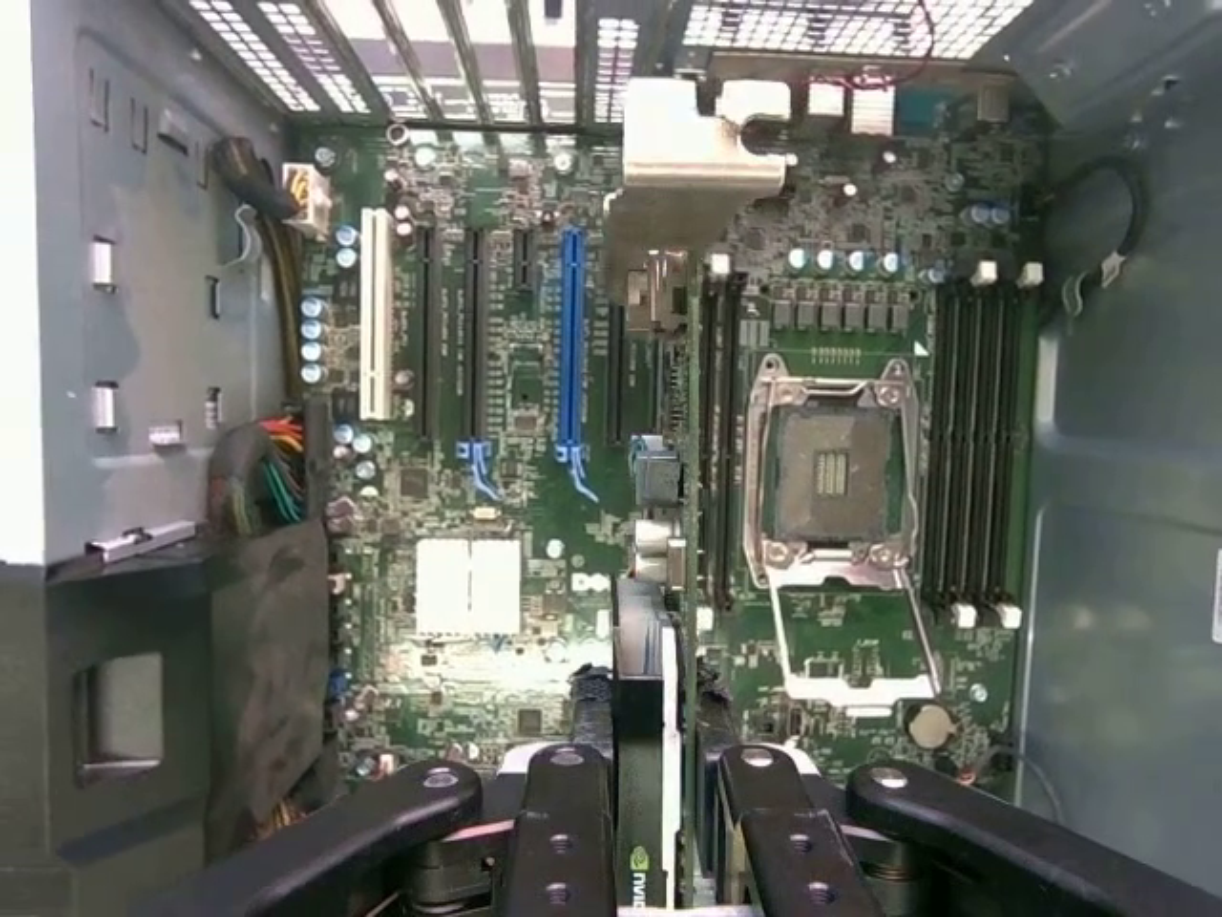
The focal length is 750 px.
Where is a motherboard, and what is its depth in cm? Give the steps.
Position in the image: (482, 505)
Edges: (333, 465), (1027, 435)
Apparent size = √((1027 - 333)² + (465 - 435)²) = 695 px
True size ≈ 30.5 cm
Distance = focal length · true size / apparent size = 750 · 30.5 / 695 = 32.9 cm
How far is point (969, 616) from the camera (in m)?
0.321
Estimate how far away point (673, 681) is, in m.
0.132
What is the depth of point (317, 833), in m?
0.085
